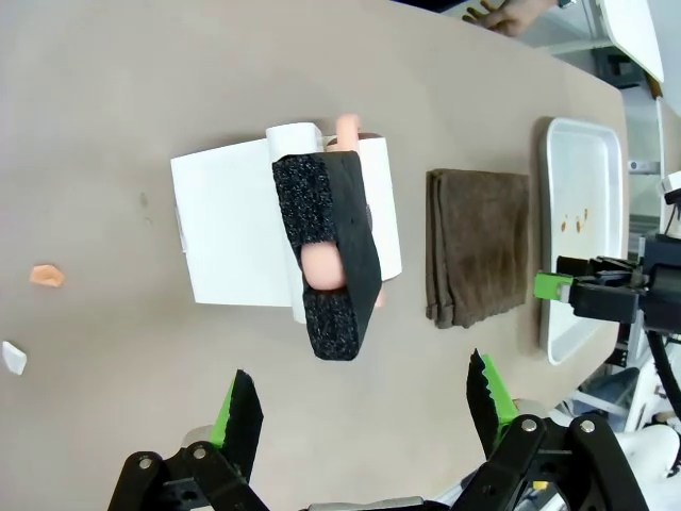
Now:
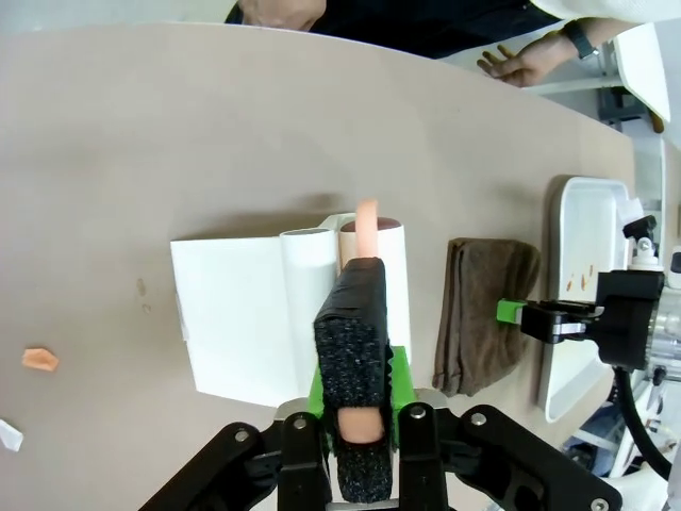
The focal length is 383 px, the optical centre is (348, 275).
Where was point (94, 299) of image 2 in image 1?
[99, 215]
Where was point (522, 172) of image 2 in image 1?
[506, 111]
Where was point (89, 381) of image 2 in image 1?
[92, 295]
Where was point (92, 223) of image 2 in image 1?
[99, 145]
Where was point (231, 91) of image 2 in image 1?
[224, 30]
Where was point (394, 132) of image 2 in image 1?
[376, 67]
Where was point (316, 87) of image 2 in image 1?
[301, 27]
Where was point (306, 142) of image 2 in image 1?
[294, 73]
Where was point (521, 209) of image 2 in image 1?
[508, 145]
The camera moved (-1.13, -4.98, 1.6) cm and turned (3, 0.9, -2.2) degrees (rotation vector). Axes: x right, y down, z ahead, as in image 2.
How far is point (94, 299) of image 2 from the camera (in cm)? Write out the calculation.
Same point in image 1: (99, 215)
Lens distortion: too large to triangulate
Estimated depth: about 20.0 cm
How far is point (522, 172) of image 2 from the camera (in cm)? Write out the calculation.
Same point in image 1: (506, 111)
Lens distortion: too large to triangulate
Estimated depth: about 41.1 cm
